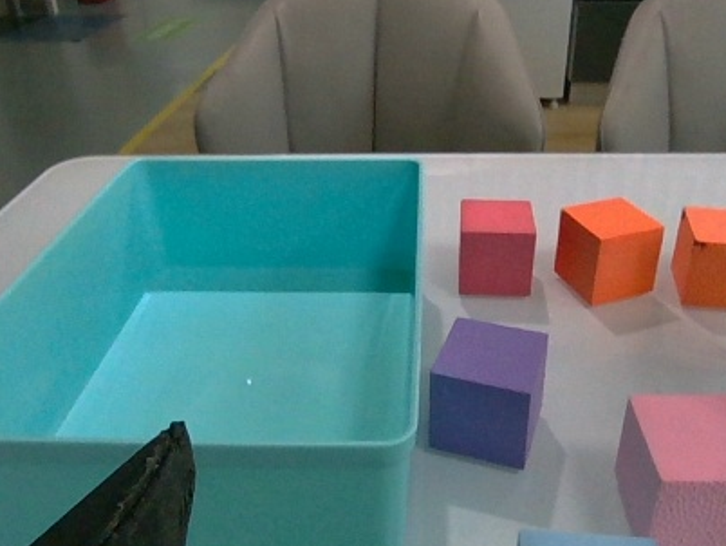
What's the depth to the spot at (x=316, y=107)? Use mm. 1039 millimetres
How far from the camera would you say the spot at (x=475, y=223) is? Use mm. 564 millimetres
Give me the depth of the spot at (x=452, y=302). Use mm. 583 millimetres
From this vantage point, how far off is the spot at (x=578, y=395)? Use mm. 482 millimetres
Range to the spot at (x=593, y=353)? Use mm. 518 millimetres
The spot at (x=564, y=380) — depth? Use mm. 496 millimetres
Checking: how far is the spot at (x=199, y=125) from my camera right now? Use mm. 991 millimetres
